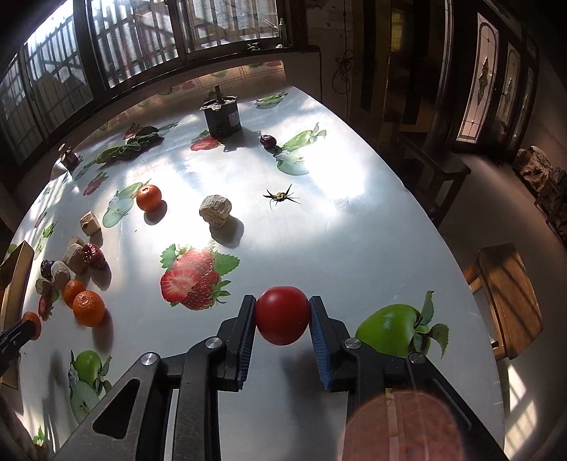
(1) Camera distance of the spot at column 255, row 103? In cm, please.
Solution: It's about 42.4 cm away.
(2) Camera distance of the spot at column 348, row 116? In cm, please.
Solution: It's about 124.5 cm away.
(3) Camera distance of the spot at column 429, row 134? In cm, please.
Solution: It's about 99.8 cm away.
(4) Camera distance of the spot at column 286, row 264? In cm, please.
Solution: It's about 17.2 cm away.
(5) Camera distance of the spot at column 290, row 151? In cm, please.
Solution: It's about 27.0 cm away.
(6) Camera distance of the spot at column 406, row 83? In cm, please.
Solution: It's about 76.9 cm away.
